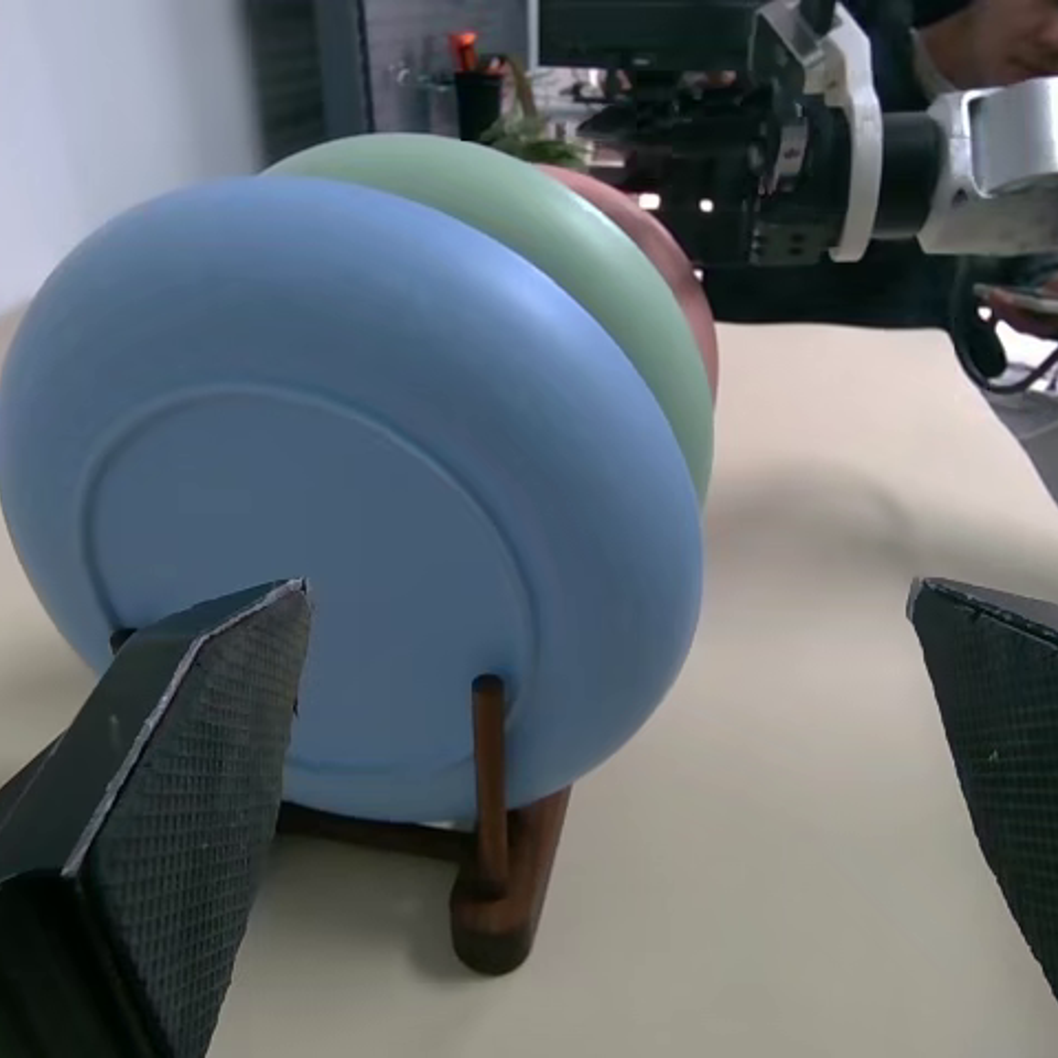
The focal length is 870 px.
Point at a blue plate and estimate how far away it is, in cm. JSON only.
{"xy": [358, 486], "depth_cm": 18.6}
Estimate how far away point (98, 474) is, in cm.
20.1
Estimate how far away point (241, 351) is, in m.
0.18
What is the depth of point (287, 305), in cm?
17.1
